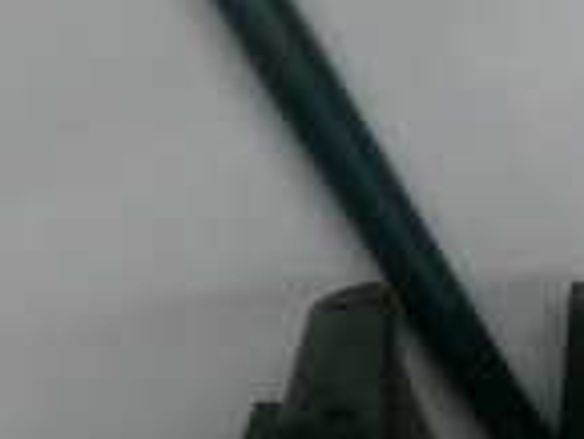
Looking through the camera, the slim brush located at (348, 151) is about 99 mm away.
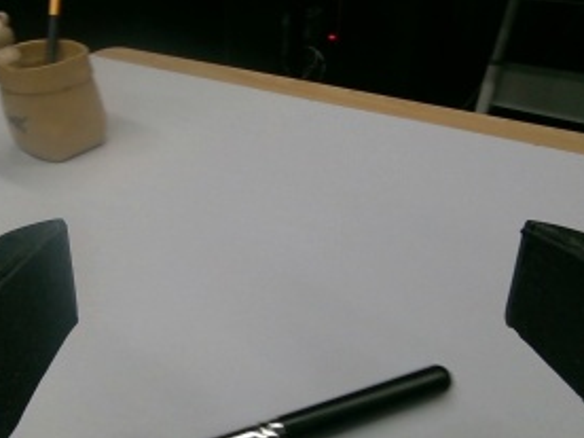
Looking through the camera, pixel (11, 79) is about 312 mm away.
